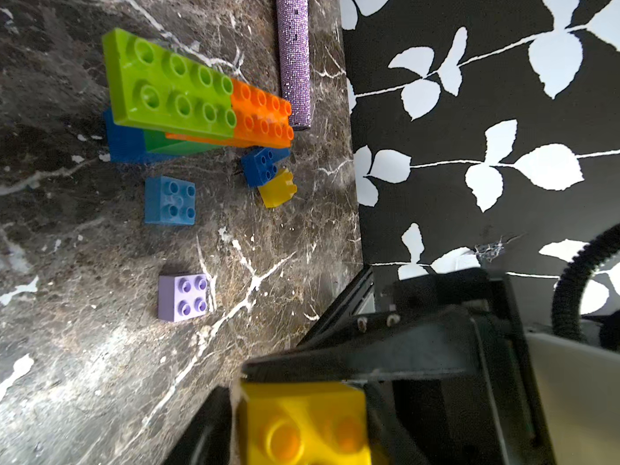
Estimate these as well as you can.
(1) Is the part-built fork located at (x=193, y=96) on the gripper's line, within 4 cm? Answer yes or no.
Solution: no
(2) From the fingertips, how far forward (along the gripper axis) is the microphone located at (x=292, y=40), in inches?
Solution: That'd be 14.7 in.
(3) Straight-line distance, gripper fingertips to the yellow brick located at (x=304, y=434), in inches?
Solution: I estimate 0.8 in.
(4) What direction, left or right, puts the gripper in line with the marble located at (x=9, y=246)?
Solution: The marble located at (x=9, y=246)? left.
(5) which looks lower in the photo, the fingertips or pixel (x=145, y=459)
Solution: Pixel (x=145, y=459) is lower in the photo.
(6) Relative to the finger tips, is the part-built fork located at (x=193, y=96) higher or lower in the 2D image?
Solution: The part-built fork located at (x=193, y=96) is higher in the 2D image.
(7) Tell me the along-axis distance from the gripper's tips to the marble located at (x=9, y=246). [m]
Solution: About 0.073 m, forward only.
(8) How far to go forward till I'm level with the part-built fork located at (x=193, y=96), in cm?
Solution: It's 9.0 cm.
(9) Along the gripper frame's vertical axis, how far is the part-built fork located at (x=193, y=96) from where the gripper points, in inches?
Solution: Shift 3.0 in up.
